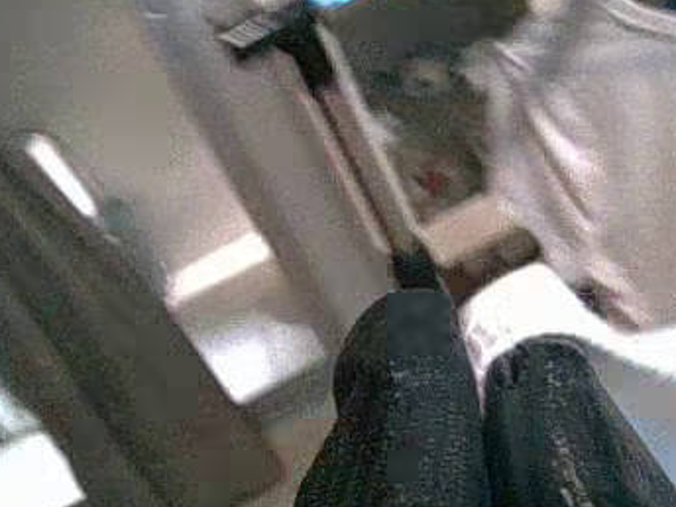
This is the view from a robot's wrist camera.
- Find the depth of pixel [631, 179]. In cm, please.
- 62.3 centimetres.
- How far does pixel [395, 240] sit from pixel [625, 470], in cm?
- 48.5 centimetres.
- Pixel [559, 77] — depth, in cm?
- 60.6 centimetres.
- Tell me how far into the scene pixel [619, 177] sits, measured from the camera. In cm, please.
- 62.7 centimetres.
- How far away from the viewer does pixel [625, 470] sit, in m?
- 0.064 metres.
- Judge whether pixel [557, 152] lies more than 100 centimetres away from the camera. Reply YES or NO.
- NO.
